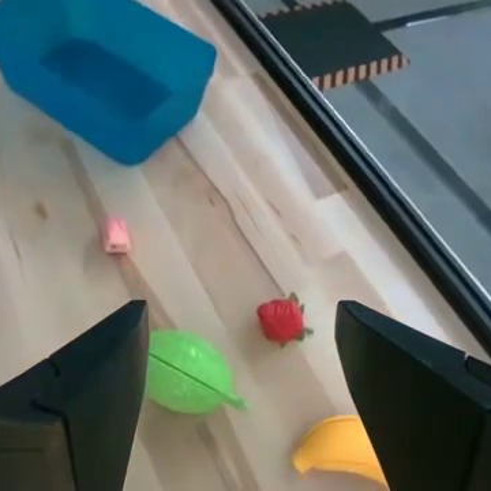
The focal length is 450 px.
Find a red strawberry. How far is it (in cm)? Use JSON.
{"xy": [281, 321], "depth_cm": 31.9}
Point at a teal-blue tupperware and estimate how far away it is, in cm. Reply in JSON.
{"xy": [98, 74], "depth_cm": 45.6}
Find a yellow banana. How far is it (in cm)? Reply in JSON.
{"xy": [340, 450], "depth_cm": 28.2}
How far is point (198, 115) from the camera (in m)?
0.447
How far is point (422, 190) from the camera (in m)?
1.643
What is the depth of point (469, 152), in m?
1.798
